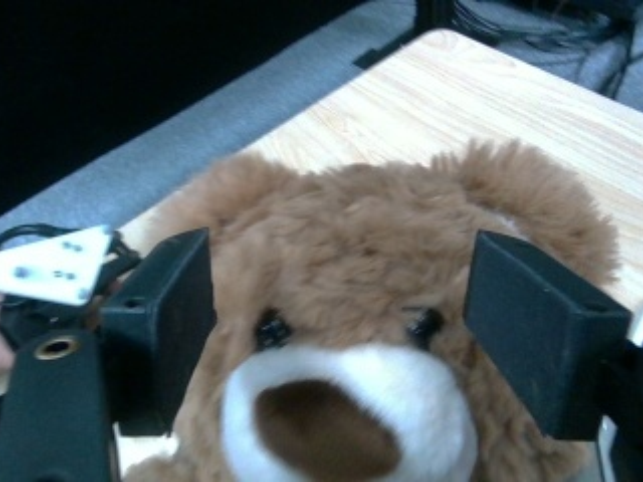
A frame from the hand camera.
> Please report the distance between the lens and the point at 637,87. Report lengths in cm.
122.4 cm
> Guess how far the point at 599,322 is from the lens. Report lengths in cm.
7.1 cm
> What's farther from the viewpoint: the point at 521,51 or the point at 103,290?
the point at 521,51
